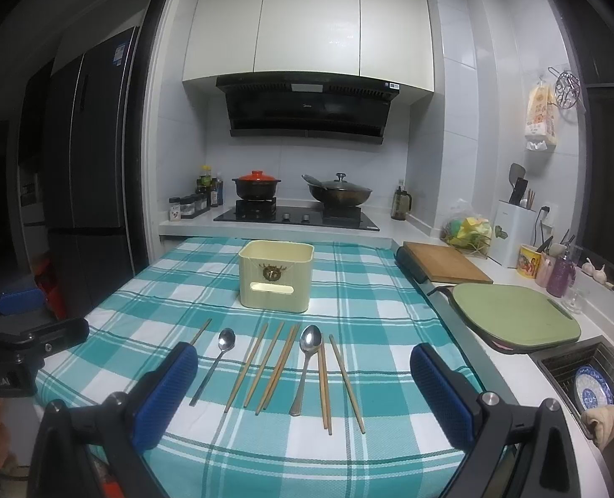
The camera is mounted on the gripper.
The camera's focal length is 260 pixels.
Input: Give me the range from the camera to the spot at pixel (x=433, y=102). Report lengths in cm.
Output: About 101.7 centimeters
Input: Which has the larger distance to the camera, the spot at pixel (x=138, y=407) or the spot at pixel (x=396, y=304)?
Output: The spot at pixel (x=396, y=304)
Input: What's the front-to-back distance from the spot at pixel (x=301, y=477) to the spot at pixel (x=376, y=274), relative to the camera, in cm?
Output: About 58.2 centimeters
